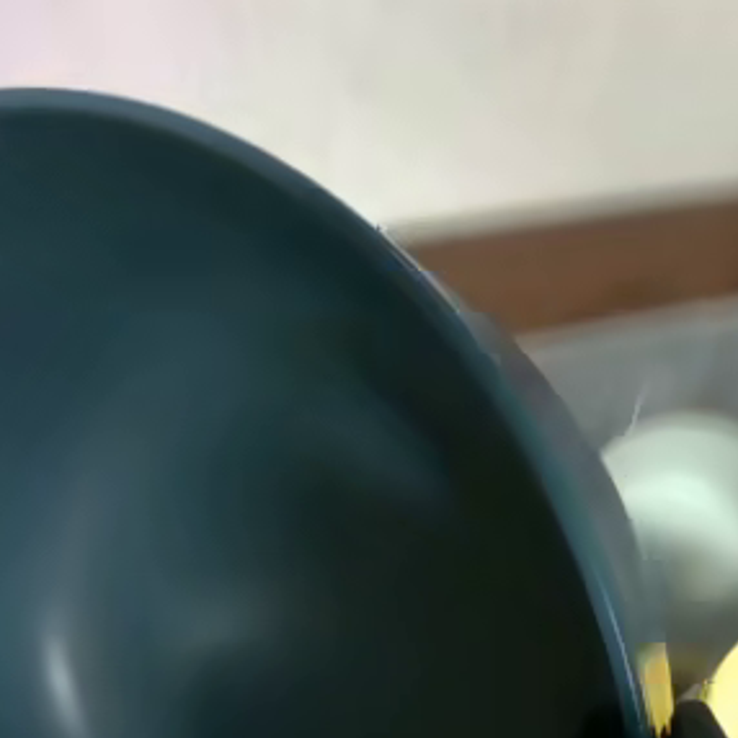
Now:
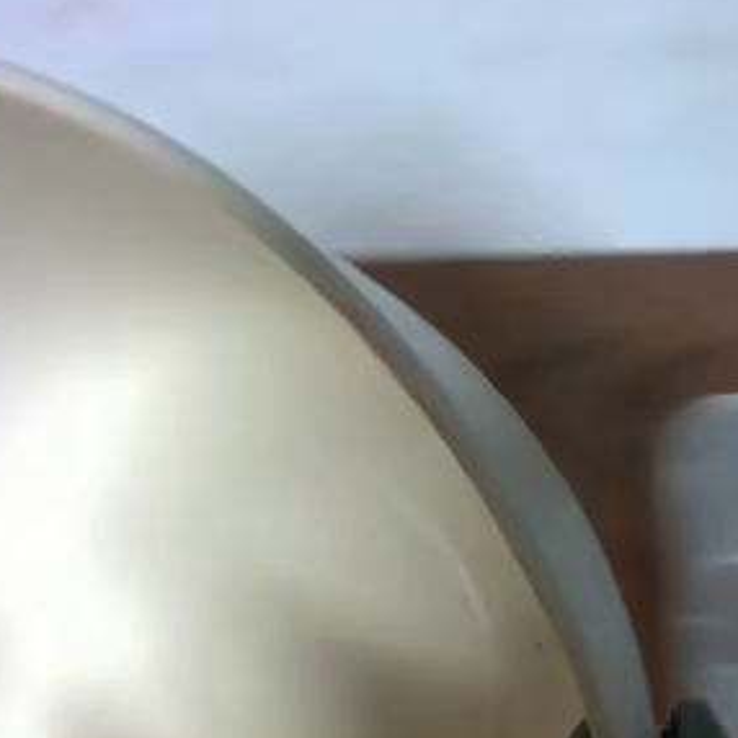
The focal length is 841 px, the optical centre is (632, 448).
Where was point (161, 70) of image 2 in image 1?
out of view
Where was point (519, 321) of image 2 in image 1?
out of view
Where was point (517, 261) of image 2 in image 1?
out of view
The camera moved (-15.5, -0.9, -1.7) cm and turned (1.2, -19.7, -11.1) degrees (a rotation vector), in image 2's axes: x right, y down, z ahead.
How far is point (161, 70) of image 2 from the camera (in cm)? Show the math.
Match in image 1: out of view, so can't triangulate
Depth by eye: about 40.4 cm
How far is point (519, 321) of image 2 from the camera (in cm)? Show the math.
Match in image 1: out of view, so can't triangulate
Depth by eye: about 50.6 cm
